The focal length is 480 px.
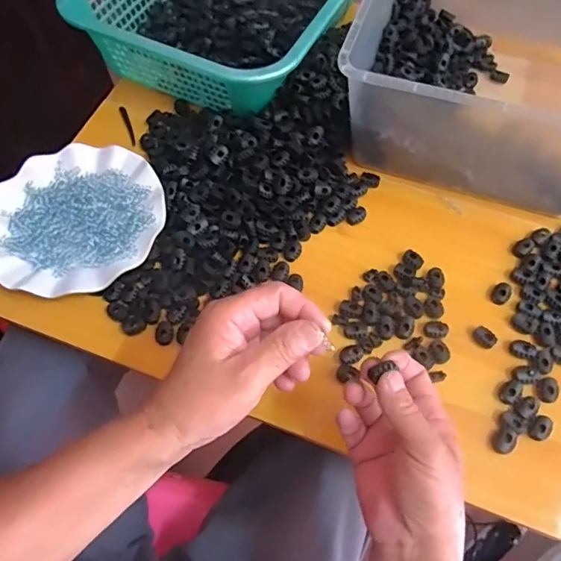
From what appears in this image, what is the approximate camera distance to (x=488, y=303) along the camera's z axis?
470 mm

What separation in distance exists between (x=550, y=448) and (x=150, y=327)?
374mm

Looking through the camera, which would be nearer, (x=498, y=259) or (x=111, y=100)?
(x=498, y=259)

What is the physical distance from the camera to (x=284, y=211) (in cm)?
49.2

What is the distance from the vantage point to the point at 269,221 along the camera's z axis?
0.492m

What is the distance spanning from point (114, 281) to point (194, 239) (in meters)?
0.087

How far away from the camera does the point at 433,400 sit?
1.158 feet

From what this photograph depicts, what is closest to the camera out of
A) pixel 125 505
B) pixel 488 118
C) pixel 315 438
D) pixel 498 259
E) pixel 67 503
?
pixel 67 503

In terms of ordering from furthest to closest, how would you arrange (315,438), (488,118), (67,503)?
(488,118)
(315,438)
(67,503)

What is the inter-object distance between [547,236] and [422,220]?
0.414ft

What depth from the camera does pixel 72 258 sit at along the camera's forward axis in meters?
0.489

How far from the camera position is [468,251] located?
1.626 feet

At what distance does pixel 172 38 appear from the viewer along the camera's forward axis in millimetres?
619

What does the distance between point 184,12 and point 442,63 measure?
0.344 m

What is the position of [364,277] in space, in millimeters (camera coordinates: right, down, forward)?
(85, -3, 482)

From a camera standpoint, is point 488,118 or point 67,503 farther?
point 488,118

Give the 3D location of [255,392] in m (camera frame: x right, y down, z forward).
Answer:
(-0.015, 0.070, 0.295)

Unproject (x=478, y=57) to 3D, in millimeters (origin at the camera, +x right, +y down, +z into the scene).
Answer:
(255, -286, 612)

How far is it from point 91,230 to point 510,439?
1.465 ft

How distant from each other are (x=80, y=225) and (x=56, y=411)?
20.6cm

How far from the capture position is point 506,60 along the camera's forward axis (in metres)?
0.659

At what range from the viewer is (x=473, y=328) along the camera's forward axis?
0.458 metres

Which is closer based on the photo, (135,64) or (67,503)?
(67,503)
